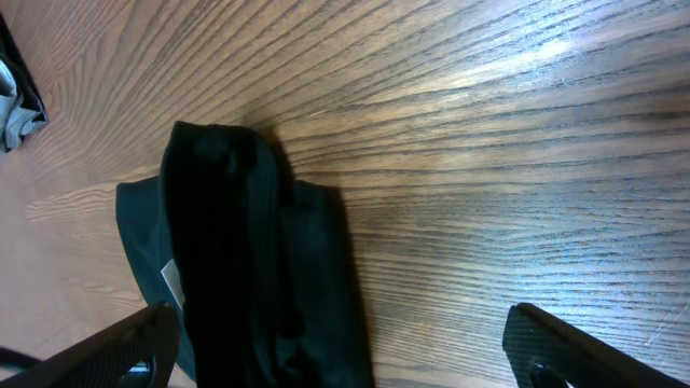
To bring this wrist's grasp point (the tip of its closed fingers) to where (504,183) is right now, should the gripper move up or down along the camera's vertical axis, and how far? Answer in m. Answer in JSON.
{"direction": "up", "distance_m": 0.039}

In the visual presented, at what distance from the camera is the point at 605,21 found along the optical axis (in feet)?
0.38

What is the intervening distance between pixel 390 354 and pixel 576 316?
0.12 meters

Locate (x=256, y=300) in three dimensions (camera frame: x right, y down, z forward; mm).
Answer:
(-55, 69, 223)

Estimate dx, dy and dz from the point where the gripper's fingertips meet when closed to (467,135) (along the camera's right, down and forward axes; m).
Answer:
(0.055, -0.060, 0.058)

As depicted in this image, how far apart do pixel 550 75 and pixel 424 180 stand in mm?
69

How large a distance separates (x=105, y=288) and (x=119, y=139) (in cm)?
36.0

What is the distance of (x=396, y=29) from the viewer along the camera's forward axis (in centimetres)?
15.6

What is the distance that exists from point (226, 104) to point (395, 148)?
13.0cm

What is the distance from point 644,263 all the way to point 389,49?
0.440 feet

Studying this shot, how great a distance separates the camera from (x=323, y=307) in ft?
0.73

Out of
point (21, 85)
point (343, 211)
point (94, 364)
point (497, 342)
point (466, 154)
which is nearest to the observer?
point (94, 364)

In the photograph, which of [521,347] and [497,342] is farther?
[497,342]

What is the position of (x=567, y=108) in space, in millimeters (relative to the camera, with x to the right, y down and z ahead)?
(84, -31, 128)

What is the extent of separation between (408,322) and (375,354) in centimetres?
4.5

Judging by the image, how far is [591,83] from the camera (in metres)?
0.12

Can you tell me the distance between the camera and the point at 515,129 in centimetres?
14.1

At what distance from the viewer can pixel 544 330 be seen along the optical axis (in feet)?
0.26

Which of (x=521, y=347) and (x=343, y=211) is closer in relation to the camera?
(x=521, y=347)

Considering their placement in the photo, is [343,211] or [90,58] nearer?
[343,211]

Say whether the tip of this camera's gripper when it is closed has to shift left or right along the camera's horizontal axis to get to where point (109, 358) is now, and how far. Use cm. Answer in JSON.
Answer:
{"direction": "left", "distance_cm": 4.5}

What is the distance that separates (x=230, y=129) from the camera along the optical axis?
20.7 cm

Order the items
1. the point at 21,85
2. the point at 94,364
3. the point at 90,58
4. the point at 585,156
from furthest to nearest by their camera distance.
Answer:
the point at 21,85
the point at 90,58
the point at 585,156
the point at 94,364

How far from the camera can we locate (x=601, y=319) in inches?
5.77

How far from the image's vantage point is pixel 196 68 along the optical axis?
24.6 cm

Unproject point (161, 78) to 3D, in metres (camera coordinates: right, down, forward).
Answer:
(-0.144, -0.091, 0.276)

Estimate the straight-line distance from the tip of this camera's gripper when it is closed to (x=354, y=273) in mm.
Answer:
130
